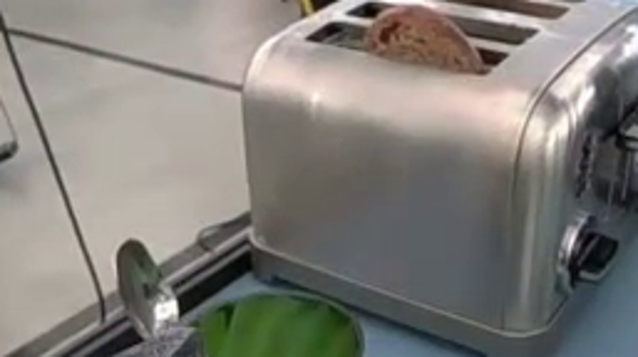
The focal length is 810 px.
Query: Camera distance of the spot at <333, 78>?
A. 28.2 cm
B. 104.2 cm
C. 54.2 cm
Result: C
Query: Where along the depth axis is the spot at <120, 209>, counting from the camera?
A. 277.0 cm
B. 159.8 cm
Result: A
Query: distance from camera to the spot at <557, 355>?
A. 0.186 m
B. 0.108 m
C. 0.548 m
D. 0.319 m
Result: C
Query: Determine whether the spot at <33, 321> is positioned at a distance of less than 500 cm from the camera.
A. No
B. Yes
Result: B
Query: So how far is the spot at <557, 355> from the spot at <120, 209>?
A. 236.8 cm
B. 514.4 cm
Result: A
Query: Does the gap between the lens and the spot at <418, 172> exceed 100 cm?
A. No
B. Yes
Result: A
